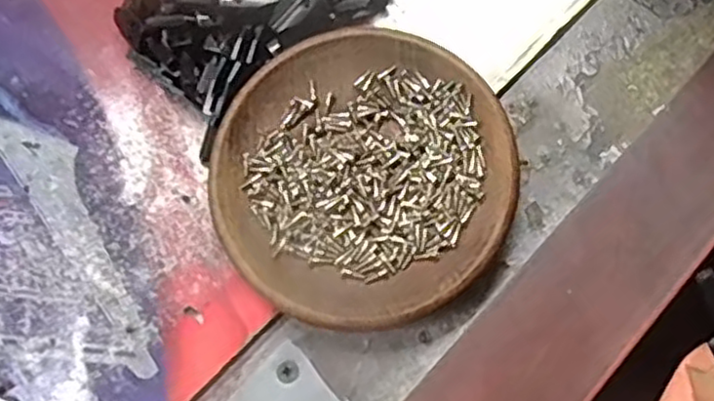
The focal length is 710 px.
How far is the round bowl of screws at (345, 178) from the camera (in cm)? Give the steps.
Edge pixels: (208, 178), (518, 178)
Real size ≈ 12.2 cm
Size in the image = 518 − 208 = 310 px
Distance = focal length × real size ÷ size in the image = 710 × 12.2 ÷ 310 = 27.9 cm
